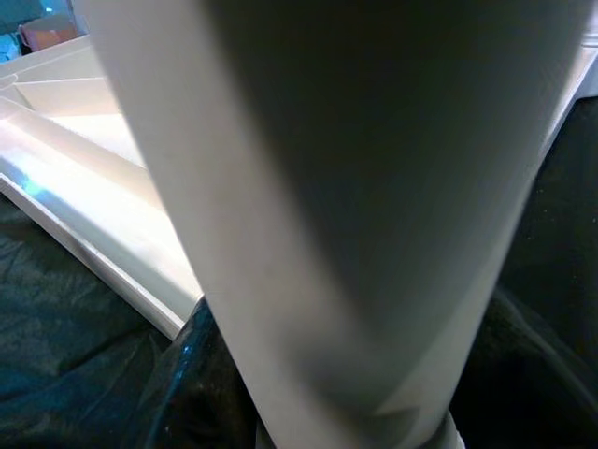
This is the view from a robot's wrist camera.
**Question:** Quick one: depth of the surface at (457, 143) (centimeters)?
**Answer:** 5.1cm

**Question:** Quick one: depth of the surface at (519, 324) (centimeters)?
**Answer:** 6.1cm

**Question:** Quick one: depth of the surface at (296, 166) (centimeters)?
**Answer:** 4.9cm

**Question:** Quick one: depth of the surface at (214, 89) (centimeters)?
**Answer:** 4.8cm

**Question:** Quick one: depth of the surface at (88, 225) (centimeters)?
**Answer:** 18.8cm

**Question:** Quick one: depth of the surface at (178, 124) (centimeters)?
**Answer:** 5.3cm

